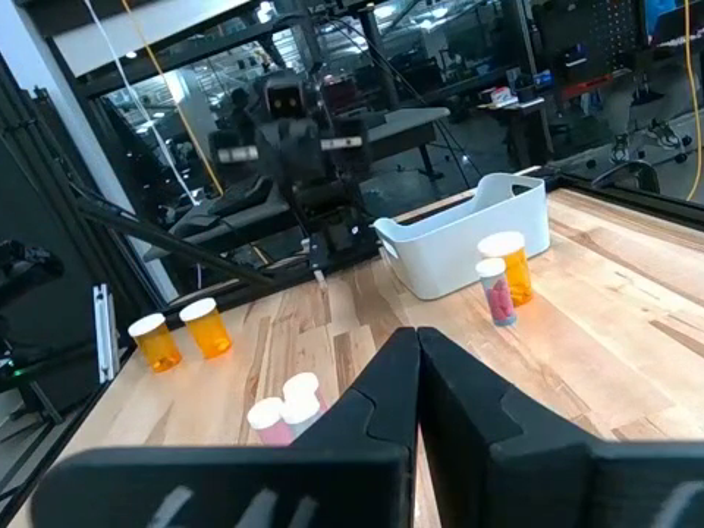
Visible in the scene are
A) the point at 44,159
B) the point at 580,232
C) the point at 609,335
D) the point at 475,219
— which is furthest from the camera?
the point at 44,159

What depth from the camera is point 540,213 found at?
53.3 cm

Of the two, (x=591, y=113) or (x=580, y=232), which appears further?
(x=591, y=113)

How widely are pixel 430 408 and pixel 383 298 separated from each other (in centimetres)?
51.2

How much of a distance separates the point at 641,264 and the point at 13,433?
3.180m

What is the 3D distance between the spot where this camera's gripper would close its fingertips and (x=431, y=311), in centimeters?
41.9

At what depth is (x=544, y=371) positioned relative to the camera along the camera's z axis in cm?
36.3

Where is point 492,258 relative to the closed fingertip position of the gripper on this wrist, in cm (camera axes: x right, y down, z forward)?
(11.6, -2.4, 33.4)

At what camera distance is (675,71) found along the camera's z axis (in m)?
2.872

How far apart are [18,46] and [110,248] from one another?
8.489 feet

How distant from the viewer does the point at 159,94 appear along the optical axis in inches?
130.05

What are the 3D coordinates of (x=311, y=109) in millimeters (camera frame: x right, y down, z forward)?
(-47, -186, 573)

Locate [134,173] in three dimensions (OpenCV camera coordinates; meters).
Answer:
(-1.557, -0.647, 3.481)

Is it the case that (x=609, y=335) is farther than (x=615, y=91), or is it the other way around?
(x=615, y=91)

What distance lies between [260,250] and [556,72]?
5.966ft

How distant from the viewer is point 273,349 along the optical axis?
1.871 ft

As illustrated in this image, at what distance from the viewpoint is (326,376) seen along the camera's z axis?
18.68 inches

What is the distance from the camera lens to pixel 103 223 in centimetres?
70.4

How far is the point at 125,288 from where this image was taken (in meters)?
0.743

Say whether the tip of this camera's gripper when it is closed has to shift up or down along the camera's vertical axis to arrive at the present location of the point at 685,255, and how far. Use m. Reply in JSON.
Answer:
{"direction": "up", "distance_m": 0.027}

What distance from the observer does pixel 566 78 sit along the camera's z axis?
7.111 feet

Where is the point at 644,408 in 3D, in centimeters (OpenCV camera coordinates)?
(19.0, 9.4, 29.6)

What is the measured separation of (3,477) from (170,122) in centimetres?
228.8

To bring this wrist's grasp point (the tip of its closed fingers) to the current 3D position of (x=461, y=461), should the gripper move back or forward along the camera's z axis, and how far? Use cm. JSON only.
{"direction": "back", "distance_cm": 3.9}

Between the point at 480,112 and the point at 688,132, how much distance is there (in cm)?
150.0

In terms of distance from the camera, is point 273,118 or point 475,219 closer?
point 475,219

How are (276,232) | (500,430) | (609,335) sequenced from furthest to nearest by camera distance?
(276,232)
(609,335)
(500,430)
